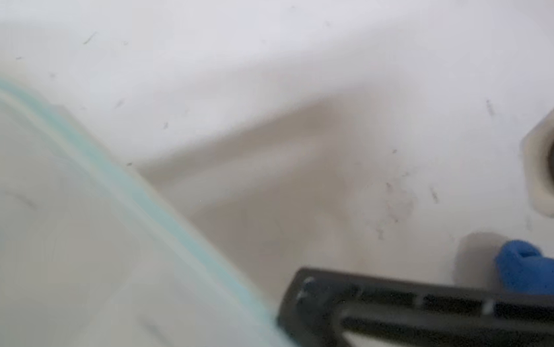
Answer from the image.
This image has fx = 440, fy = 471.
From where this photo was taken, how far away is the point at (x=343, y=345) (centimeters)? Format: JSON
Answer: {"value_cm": 11.6}
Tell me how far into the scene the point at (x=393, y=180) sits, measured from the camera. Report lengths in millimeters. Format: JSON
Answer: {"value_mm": 269}
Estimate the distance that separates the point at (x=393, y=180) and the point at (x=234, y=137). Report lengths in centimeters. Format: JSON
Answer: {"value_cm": 10.0}
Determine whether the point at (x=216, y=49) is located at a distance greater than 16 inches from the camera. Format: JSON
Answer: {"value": false}
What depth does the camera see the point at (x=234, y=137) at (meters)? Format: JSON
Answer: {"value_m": 0.225}
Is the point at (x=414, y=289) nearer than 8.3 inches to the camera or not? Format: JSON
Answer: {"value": true}
